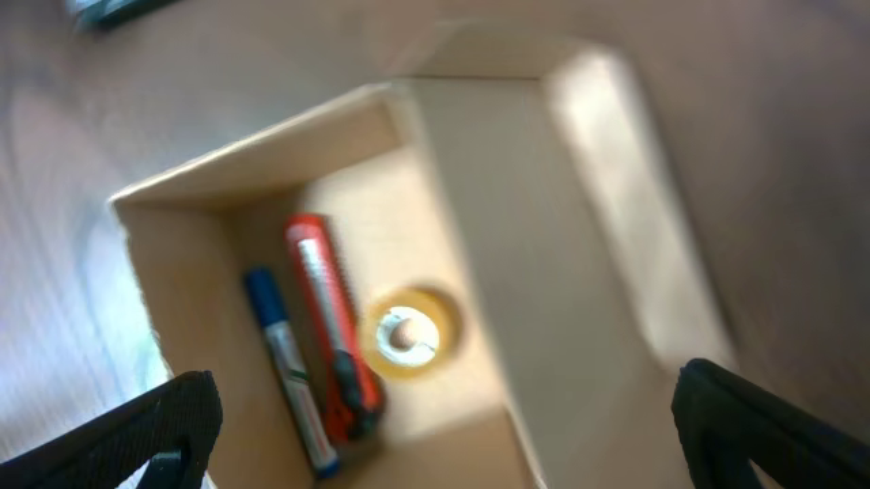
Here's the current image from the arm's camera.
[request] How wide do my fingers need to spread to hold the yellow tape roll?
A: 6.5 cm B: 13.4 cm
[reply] A
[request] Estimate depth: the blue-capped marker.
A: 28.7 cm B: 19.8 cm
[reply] A
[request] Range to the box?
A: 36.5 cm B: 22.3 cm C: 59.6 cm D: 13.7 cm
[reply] B
